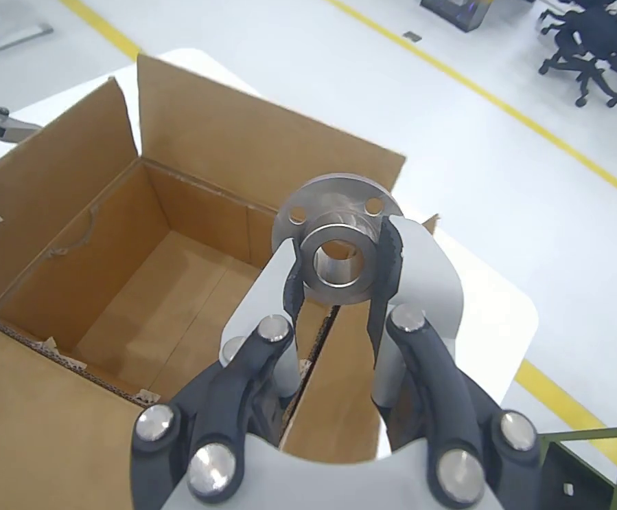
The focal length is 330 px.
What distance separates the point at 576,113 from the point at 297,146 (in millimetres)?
2603

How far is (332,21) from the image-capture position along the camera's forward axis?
2109 millimetres

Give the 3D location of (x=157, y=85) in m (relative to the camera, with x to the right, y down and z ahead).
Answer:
(-0.168, -0.185, 0.369)

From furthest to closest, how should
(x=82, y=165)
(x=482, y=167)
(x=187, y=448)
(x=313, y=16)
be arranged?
(x=313, y=16) > (x=482, y=167) > (x=82, y=165) > (x=187, y=448)

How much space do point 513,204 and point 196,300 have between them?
1.562m

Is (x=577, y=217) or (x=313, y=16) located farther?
(x=313, y=16)

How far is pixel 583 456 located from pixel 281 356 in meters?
1.446

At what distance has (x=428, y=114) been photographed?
1756 mm

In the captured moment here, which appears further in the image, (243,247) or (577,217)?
(577,217)

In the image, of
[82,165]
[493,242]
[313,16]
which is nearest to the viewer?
[82,165]

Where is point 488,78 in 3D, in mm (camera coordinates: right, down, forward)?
(1187, -1183, 2034)

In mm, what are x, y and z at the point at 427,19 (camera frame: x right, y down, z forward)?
(882, -1787, 2324)

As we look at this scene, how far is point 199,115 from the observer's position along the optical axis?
0.377 meters

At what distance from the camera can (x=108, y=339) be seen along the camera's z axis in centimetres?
46.7

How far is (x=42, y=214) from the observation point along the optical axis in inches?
13.07

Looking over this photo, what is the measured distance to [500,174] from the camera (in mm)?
1597

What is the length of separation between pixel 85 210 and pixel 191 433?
15.33 inches

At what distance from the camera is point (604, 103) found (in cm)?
212.8

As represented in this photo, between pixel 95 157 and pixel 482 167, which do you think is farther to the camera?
pixel 482 167

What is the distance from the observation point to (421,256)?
103 millimetres

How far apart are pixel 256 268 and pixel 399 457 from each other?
1.615 feet

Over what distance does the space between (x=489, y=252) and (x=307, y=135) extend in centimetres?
126.1

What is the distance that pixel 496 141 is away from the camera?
172.3 cm
